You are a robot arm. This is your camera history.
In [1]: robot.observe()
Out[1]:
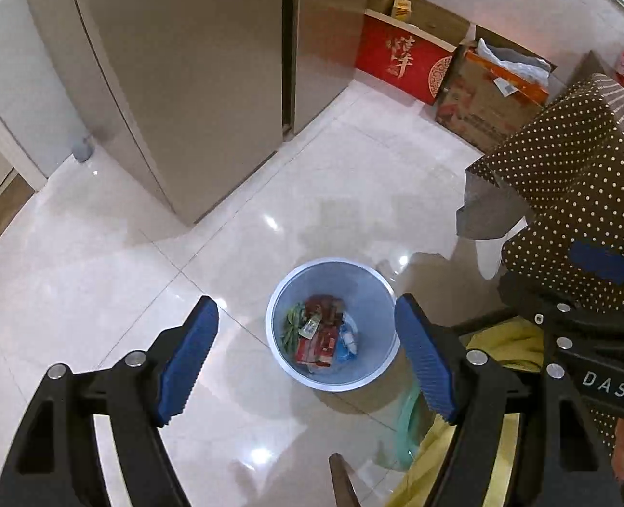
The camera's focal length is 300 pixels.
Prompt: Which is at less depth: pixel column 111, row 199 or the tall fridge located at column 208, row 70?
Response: tall fridge located at column 208, row 70

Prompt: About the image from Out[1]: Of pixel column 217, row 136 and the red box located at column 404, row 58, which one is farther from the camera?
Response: red box located at column 404, row 58

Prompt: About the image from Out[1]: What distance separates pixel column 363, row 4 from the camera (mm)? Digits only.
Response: 755

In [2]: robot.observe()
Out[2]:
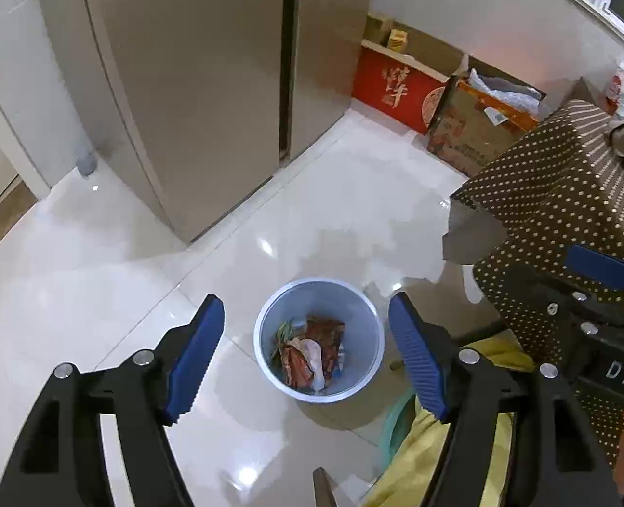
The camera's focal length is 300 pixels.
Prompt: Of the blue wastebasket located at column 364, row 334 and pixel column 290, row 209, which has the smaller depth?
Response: blue wastebasket located at column 364, row 334

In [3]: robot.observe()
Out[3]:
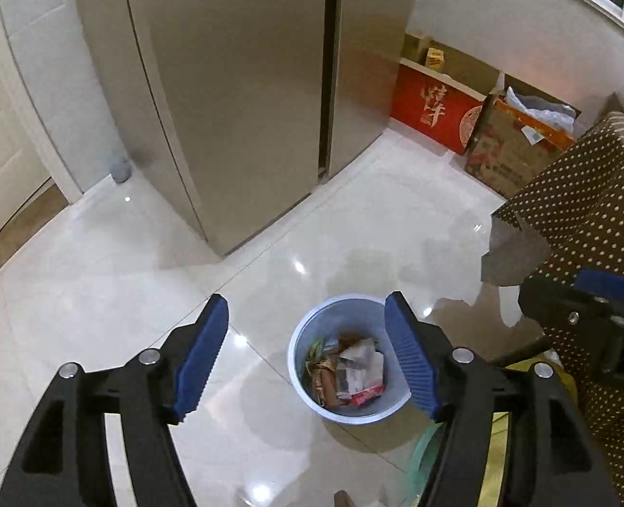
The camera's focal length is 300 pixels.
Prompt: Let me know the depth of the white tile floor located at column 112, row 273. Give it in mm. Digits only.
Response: 838

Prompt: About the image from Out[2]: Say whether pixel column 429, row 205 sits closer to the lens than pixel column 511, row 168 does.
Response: no

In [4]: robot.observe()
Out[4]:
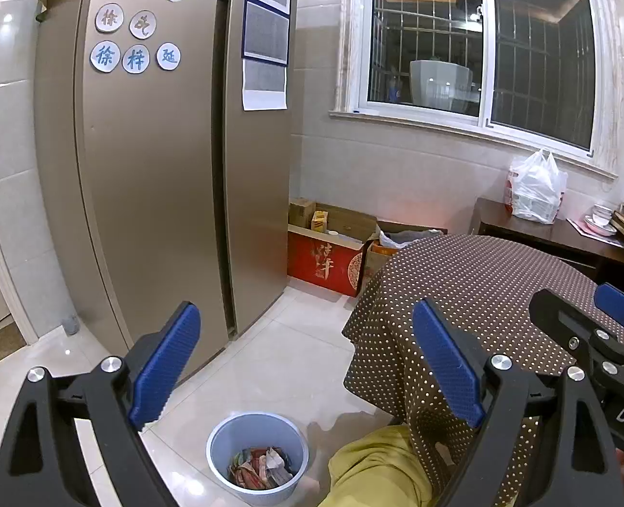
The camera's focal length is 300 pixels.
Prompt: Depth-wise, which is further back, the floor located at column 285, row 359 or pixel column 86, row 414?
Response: floor located at column 285, row 359

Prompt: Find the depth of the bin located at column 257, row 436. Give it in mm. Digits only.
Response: 712

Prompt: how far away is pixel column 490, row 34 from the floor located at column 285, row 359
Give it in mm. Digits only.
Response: 1811

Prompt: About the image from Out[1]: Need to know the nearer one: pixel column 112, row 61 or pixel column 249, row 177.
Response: pixel column 112, row 61

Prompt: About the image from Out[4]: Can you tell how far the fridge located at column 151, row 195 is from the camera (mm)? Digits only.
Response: 693

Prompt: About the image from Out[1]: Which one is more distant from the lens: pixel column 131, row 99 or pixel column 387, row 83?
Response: pixel column 387, row 83

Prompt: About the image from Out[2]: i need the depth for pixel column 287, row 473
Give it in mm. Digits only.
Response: 609

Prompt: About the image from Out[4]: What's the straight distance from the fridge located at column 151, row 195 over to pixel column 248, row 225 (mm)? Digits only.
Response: 472

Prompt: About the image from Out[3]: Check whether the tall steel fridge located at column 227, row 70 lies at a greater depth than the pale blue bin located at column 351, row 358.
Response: no

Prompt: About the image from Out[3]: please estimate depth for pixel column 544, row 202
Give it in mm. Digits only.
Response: 326

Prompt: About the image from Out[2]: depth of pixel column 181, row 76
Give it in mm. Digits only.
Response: 449

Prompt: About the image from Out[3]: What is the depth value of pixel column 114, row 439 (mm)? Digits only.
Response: 545

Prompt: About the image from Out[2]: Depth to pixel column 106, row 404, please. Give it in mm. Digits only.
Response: 64

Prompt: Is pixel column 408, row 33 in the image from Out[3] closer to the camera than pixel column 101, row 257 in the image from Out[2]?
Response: no

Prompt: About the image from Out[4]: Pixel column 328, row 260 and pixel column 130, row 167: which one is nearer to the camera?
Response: pixel column 130, row 167

